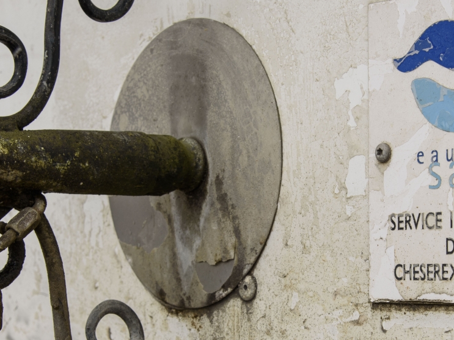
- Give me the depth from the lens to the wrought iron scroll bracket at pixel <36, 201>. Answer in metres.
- Somewhere near 0.803 m.
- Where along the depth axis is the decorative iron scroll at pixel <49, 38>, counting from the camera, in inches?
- The depth is 33.9 in.
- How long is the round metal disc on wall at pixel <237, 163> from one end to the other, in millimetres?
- 177 mm, roughly.
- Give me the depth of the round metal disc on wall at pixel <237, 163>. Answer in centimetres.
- It's about 89.0 cm away.
